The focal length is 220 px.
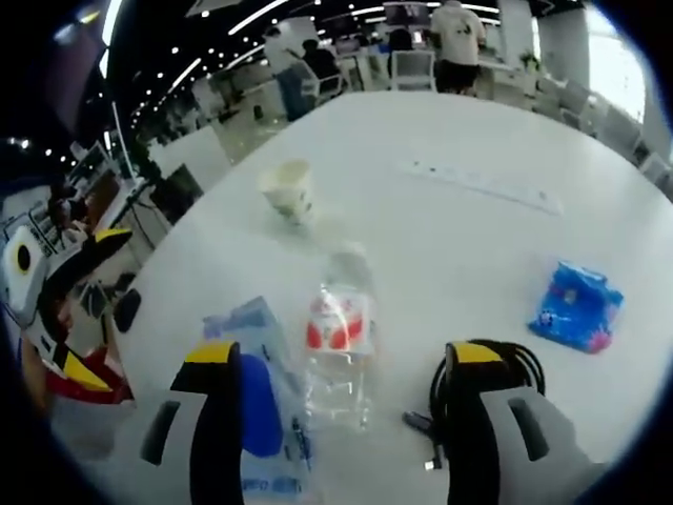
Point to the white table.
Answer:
(442, 242)

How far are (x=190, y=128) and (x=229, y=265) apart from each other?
5536 mm

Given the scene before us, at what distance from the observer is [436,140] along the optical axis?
389 millimetres

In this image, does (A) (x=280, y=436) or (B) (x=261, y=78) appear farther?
(B) (x=261, y=78)

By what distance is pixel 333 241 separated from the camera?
279 millimetres

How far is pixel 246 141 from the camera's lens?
127.57 inches

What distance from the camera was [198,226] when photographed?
1.296ft

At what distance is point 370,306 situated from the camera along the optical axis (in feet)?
0.56

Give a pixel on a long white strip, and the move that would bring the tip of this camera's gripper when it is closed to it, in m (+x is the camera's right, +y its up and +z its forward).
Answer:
[478, 181], offset (0.203, 0.159, 0.160)

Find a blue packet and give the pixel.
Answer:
[576,305]

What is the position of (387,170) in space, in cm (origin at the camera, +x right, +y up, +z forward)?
(7.7, 12.9, 35.1)

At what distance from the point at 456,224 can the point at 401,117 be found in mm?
410

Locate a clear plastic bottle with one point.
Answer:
(339, 337)

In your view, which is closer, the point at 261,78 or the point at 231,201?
the point at 231,201

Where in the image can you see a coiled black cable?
(537, 367)

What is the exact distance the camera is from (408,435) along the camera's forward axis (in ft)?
0.42

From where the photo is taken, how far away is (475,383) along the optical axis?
0.07 metres

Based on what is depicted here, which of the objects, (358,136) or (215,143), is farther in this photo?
(215,143)

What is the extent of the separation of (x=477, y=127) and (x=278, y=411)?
636 millimetres

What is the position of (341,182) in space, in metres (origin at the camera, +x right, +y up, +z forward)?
(0.000, 0.109, 0.358)

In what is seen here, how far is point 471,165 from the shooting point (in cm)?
31.7

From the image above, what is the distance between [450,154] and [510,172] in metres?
0.12
